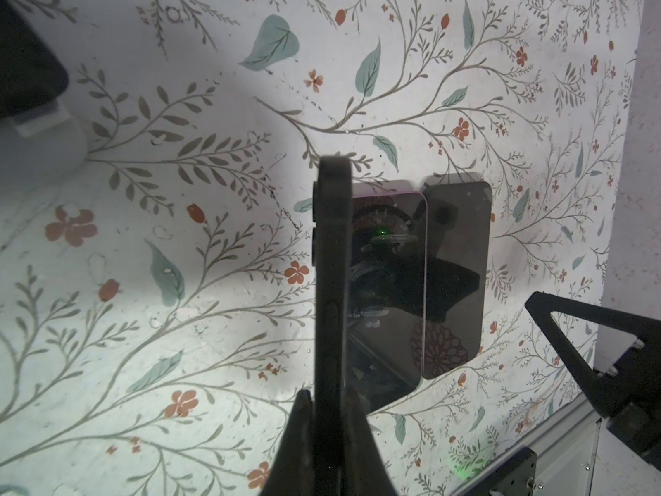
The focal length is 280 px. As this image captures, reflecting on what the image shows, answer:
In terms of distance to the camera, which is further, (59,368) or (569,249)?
(569,249)

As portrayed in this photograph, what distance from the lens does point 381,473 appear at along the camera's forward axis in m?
0.06

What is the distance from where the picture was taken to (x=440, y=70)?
0.19 meters

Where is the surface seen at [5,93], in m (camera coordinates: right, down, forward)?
(-0.101, -0.046, 0.085)

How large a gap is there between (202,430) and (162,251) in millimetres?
96

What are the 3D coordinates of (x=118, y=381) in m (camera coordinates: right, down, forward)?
(-0.101, 0.060, 0.132)

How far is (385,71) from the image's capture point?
0.571 ft

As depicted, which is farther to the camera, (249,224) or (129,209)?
(249,224)

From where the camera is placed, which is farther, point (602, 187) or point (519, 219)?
point (602, 187)

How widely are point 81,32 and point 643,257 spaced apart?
1.988ft

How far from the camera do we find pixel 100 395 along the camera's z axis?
129 millimetres

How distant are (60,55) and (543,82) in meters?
0.34

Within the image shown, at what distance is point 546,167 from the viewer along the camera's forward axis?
27.4 cm

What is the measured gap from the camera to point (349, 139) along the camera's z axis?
0.17m

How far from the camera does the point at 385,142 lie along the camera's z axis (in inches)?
7.17

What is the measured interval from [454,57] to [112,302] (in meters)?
0.25

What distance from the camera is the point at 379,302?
0.612ft
